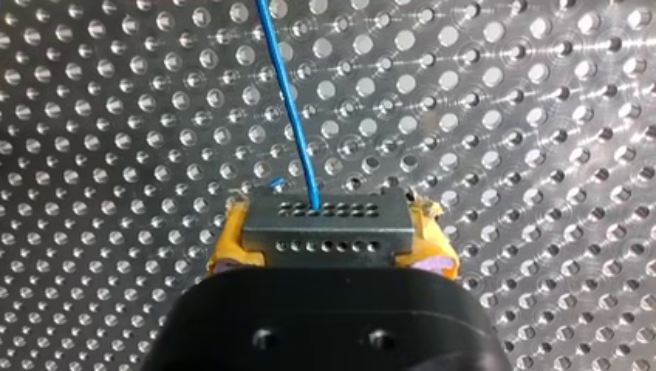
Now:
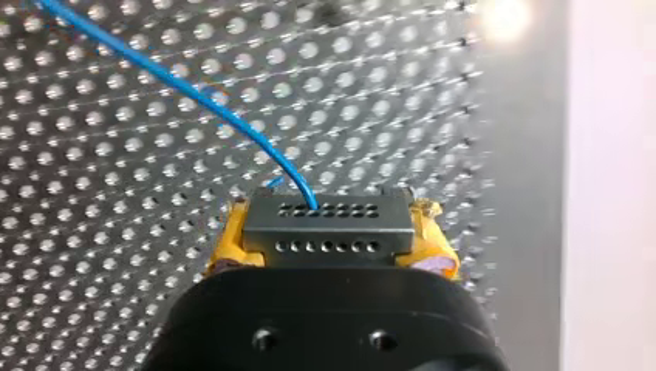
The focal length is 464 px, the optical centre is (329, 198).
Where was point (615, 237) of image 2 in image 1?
out of view
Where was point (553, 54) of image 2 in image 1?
out of view
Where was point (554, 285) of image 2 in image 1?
out of view
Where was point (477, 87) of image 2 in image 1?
out of view
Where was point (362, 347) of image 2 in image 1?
on the gripper
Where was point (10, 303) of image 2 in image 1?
hidden
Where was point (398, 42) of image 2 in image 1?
out of view
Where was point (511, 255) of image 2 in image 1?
out of view
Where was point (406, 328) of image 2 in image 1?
on the gripper
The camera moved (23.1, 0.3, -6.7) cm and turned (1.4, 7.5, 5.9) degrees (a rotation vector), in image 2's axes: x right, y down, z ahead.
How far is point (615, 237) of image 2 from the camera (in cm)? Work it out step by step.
Same point in image 1: out of view, so can't triangulate
Depth ~ 36.1 cm
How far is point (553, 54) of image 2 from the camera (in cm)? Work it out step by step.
Same point in image 1: out of view, so can't triangulate
Depth ~ 30.4 cm
